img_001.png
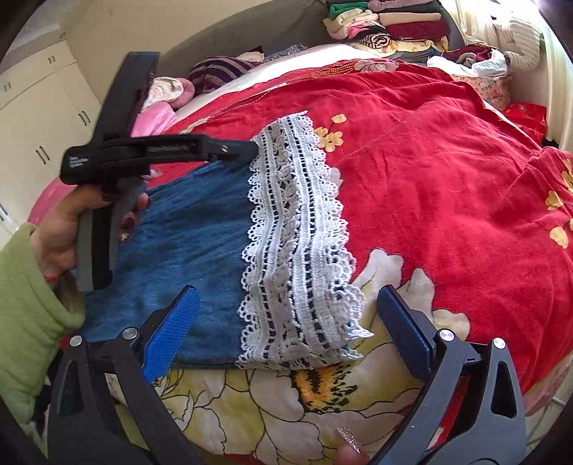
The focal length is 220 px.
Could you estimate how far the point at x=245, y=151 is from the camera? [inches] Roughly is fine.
Looks like 7 inches.

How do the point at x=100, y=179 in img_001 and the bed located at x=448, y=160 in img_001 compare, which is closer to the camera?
The point at x=100, y=179 in img_001 is nearer.

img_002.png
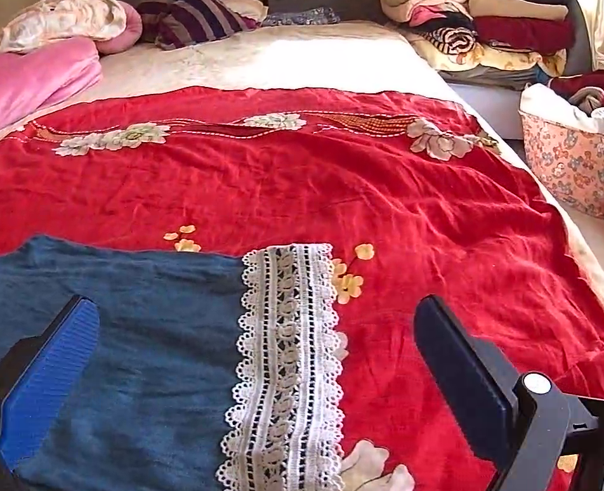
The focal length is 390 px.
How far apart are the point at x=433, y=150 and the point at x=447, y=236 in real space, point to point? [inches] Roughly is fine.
Roughly 7 inches.

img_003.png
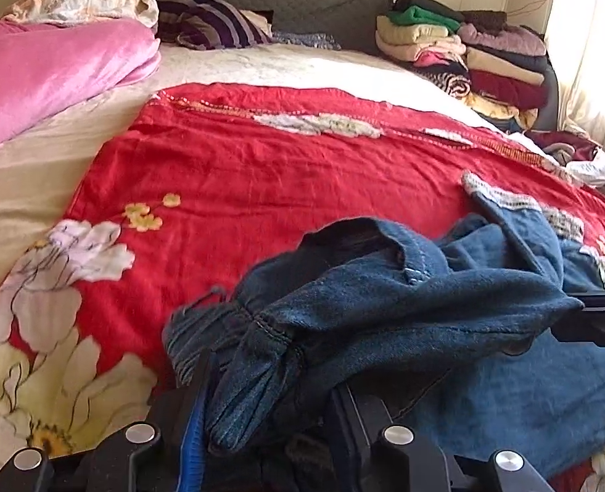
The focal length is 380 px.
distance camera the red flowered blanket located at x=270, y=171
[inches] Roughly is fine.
It's about 15 inches away.

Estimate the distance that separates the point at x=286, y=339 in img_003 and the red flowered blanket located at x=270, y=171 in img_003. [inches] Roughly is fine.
Looks like 12 inches.

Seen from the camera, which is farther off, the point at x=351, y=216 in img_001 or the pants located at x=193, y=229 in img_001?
The pants located at x=193, y=229 in img_001, by depth.

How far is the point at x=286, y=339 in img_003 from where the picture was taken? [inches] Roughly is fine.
Roughly 4 inches.

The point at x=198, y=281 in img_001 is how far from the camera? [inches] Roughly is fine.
Roughly 6 inches.

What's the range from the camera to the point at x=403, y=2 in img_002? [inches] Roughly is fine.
57 inches from the camera.

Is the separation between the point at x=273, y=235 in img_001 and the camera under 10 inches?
yes

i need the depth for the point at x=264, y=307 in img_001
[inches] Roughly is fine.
Its depth is about 4 inches.

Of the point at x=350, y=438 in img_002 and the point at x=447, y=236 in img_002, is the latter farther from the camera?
yes

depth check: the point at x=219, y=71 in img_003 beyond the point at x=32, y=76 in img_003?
yes

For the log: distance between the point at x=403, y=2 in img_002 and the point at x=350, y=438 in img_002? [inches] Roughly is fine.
The distance is about 69 inches.

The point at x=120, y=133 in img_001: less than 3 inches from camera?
no

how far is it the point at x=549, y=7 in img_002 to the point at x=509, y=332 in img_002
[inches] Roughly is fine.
It comes to 67 inches.

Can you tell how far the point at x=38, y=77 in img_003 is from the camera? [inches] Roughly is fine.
It's 18 inches away.

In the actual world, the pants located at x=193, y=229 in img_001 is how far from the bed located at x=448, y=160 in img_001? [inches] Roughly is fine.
Approximately 9 inches.

